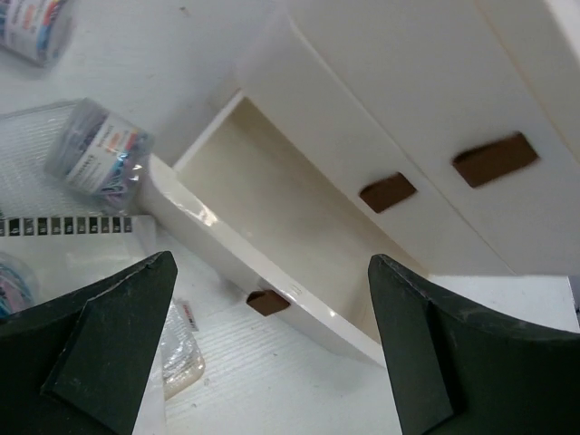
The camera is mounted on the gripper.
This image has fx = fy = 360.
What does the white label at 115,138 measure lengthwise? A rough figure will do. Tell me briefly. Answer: It's 5 centimeters long.
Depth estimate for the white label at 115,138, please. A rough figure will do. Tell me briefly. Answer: Roughly 23 centimeters from the viewpoint.
